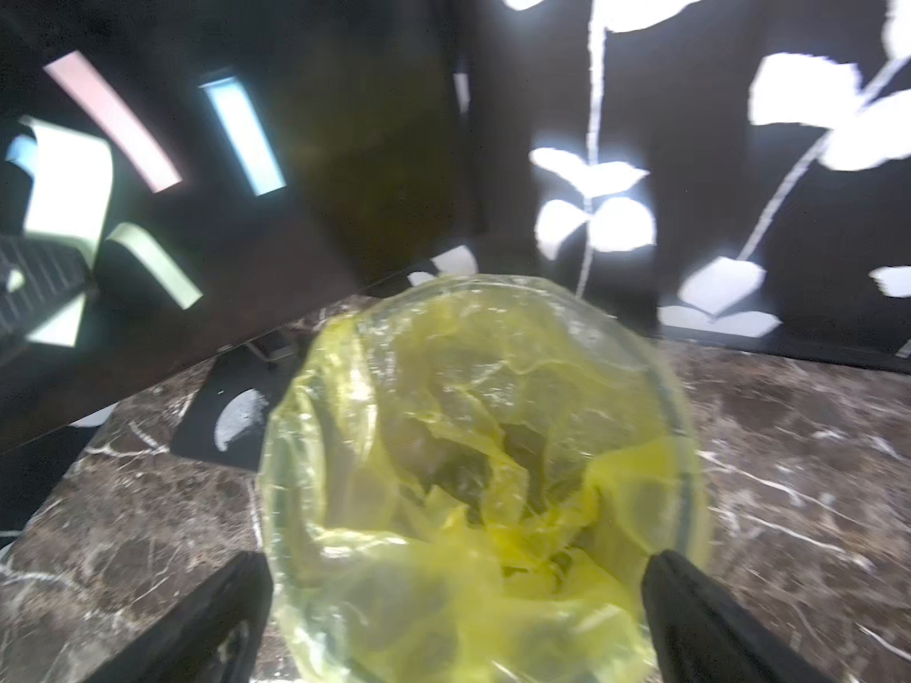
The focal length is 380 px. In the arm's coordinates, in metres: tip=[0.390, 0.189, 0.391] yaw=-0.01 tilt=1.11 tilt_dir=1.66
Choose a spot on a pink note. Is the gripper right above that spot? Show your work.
Pink note: at (111, 119)
Where the gripper would land: (497, 614)
Gap right in the picture ≈ -0.220 m
Gap up in the picture ≈ 0.239 m
Picture right, in the arm's axes = (cos(yaw), sin(yaw)) = (cos(-0.01), sin(-0.01)) = (1.000, -0.010)
Picture up, in the arm's axes = (-sin(yaw), cos(yaw)) = (0.010, 1.000)
Move = gap right × picture right + gap up × picture up = -0.220 × (1.000, -0.010) + 0.239 × (0.010, 1.000) = (-0.218, 0.241) m
Target = tip + move = (0.390, 0.189) + (-0.218, 0.241) = (0.172, 0.430) m
Length of the move = √((-0.218)² + 0.241²) = 0.325 m
Lined up (within 0.02 m)? 0.325 ≥ 0.02, so no
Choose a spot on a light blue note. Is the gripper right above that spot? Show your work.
Light blue note: at (246, 133)
Where the gripper would land: (497, 614)
Gap right in the picture ≈ -0.153 m
Gap up in the picture ≈ 0.259 m
Picture right, in the arm's axes = (cos(yaw), sin(yaw)) = (cos(-0.01), sin(-0.01)) = (1.000, -0.010)
Picture up, in the arm's axes = (-sin(yaw), cos(yaw)) = (0.010, 1.000)
Move = gap right × picture right + gap up × picture up = -0.153 × (1.000, -0.010) + 0.259 × (0.010, 1.000) = (-0.150, 0.261) m
Target = tip + move = (0.390, 0.189) + (-0.150, 0.261) = (0.240, 0.450) m
Length of the move = √((-0.150)² + 0.261²) = 0.301 m
Lined up (within 0.02 m)? 0.301 ≥ 0.02, so no
